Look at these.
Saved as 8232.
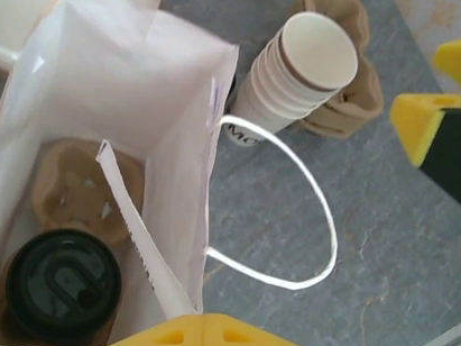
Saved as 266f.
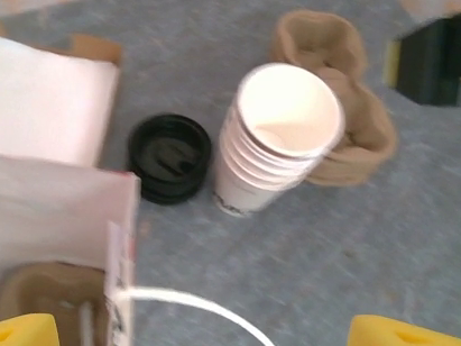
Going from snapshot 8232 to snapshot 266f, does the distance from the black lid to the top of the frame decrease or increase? decrease
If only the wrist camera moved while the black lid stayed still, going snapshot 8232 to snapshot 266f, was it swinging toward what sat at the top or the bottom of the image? the bottom
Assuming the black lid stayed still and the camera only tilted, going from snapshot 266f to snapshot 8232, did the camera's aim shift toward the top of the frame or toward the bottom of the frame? toward the top of the frame
